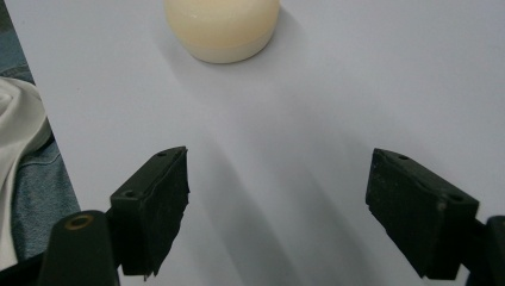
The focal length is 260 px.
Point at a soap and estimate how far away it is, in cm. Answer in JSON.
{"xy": [223, 26], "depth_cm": 13.4}
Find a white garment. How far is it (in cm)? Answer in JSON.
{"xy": [17, 126], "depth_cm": 24.0}
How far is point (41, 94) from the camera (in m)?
0.16
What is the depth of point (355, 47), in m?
0.16
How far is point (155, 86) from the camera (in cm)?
16.0
